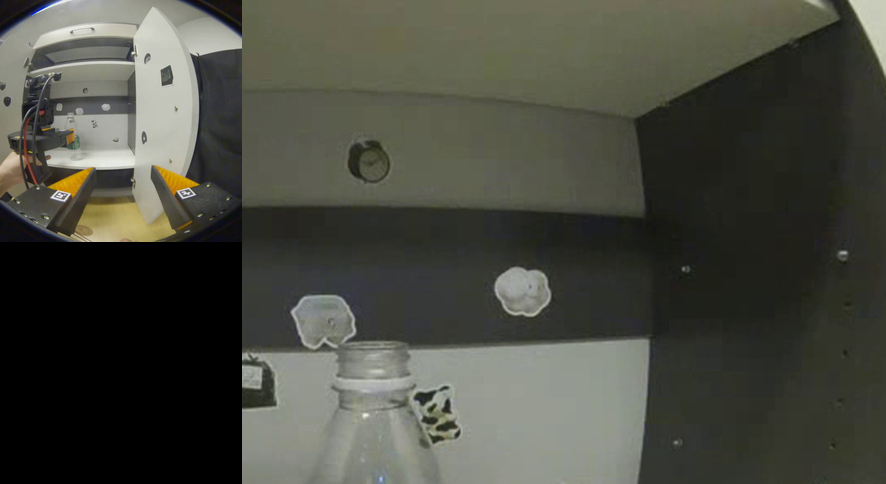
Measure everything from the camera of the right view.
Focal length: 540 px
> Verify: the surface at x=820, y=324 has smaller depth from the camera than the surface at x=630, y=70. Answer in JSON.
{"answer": true}
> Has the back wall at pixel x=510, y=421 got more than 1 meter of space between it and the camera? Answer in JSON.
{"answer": false}
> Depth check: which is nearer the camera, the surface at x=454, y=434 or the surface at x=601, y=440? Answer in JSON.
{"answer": "surface at x=454, y=434"}
